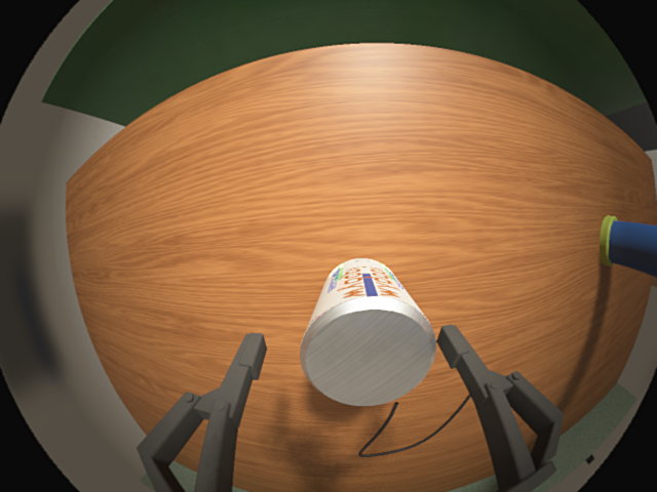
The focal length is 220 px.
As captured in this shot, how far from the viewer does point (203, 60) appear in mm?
329

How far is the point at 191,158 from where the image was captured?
207mm

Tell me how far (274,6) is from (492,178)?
0.48 meters

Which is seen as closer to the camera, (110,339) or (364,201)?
(364,201)

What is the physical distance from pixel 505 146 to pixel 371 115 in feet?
0.53

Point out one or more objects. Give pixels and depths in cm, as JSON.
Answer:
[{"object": "can", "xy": [365, 337], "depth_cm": 9.6}]

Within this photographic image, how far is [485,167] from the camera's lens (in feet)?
0.58

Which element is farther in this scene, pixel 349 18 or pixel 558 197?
pixel 349 18

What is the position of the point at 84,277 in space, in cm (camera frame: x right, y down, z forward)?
(-56.2, 7.2, 26.8)

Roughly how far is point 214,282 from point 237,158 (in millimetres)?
139

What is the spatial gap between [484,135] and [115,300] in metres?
0.61

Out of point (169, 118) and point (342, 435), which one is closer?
point (169, 118)

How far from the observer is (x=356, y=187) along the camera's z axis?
19.5cm

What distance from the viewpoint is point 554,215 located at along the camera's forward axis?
170 millimetres

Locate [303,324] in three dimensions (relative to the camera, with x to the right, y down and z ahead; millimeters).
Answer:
(-26, 82, 217)

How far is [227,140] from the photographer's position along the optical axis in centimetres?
20.1

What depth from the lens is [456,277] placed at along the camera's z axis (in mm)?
195

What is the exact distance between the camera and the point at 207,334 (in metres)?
0.23
